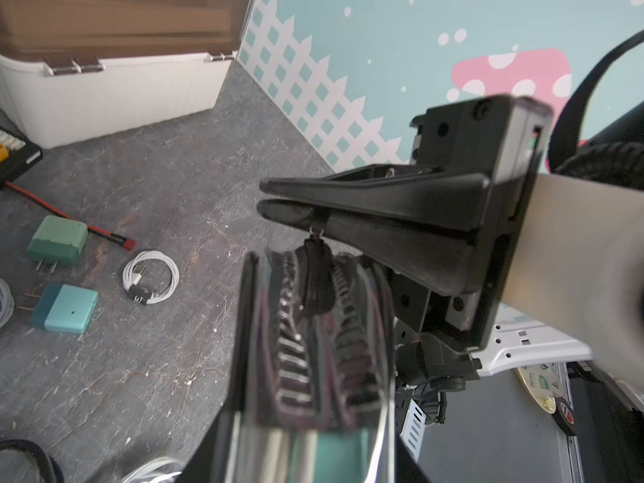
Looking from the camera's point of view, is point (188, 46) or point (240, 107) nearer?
point (188, 46)

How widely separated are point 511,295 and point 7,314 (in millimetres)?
415

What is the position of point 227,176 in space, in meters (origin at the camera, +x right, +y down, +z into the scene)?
(-0.180, -0.115, 0.491)

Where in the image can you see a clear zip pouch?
[307,355]

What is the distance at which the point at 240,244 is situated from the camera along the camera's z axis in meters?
0.444

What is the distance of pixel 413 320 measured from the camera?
141 mm

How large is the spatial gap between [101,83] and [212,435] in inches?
16.51

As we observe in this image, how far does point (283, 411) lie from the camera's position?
6.0 cm

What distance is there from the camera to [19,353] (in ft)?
0.803

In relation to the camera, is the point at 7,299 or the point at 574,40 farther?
the point at 574,40

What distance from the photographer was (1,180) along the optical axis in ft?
0.918

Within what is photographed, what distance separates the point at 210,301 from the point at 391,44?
57.1 cm

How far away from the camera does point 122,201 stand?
0.362 metres

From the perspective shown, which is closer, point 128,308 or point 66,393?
point 66,393

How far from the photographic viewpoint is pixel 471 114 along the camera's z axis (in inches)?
4.36

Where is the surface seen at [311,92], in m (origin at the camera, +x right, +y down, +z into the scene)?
(-0.030, -0.354, 0.676)

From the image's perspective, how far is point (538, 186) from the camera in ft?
0.349

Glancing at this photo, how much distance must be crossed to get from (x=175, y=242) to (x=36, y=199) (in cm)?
16.0
